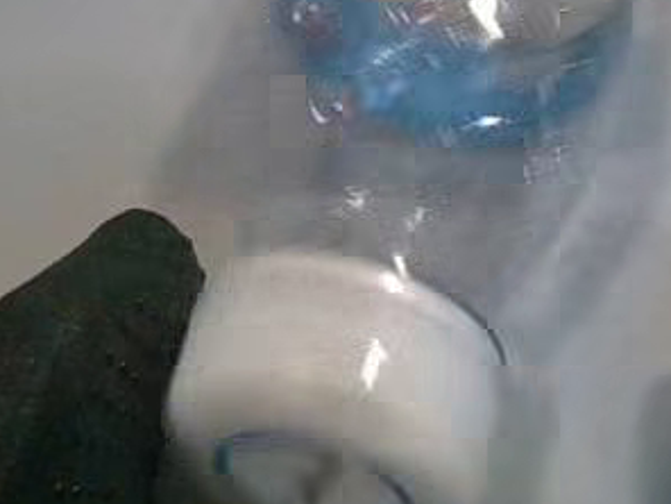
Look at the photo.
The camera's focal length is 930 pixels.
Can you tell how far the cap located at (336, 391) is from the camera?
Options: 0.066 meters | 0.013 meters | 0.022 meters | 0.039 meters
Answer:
0.066 meters
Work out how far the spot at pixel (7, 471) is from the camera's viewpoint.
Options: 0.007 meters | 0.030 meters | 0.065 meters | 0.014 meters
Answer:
0.065 meters
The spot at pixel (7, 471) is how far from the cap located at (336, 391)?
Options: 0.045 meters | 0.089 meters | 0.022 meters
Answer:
0.022 meters
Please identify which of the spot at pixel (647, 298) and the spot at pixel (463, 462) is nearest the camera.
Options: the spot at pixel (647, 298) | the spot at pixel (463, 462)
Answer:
the spot at pixel (463, 462)
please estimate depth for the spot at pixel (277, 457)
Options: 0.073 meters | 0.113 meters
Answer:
0.073 meters
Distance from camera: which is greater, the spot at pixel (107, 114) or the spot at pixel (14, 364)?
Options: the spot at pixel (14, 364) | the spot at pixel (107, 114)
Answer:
the spot at pixel (107, 114)
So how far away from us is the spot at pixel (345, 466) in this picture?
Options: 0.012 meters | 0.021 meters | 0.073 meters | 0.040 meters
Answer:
0.073 meters
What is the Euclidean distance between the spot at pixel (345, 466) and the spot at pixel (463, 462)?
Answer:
0.009 meters
